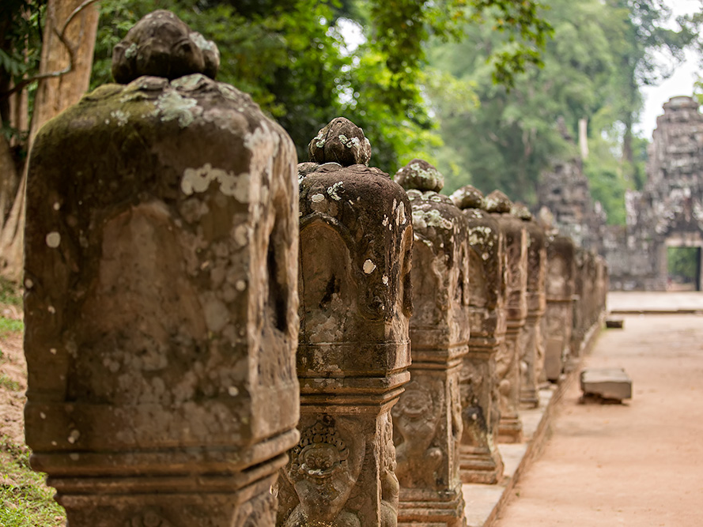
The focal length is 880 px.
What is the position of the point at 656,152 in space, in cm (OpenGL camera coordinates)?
(1533, 556, -4400)

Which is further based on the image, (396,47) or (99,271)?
(396,47)

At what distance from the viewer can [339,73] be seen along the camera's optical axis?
1624 centimetres

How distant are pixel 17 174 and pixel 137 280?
21.8 ft

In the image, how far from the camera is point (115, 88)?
2114 mm

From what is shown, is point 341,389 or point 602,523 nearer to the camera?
point 341,389

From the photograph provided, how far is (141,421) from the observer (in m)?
1.98

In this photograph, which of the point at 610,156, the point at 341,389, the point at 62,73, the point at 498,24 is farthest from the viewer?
the point at 610,156

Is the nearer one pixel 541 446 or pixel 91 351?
pixel 91 351

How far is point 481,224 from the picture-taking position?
575 cm

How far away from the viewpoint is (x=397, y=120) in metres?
18.0

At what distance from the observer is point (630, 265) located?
42.4 m

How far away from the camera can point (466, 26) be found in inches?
1839

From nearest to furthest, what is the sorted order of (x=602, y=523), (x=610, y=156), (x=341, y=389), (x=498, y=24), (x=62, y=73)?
(x=341, y=389) < (x=602, y=523) < (x=62, y=73) < (x=498, y=24) < (x=610, y=156)

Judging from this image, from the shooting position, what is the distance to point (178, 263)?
1993mm

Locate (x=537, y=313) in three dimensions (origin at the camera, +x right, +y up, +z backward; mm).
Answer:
(1730, -464, -8165)

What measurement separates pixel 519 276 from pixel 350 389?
4.12 m

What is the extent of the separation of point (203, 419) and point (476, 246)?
394cm

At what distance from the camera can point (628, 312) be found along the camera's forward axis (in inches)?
1123

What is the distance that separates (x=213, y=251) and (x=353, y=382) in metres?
1.31

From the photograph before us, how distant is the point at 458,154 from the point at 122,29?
36299mm

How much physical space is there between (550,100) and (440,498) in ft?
143

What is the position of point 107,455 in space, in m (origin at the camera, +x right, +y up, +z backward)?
(-0.55, -0.44, -2.00)
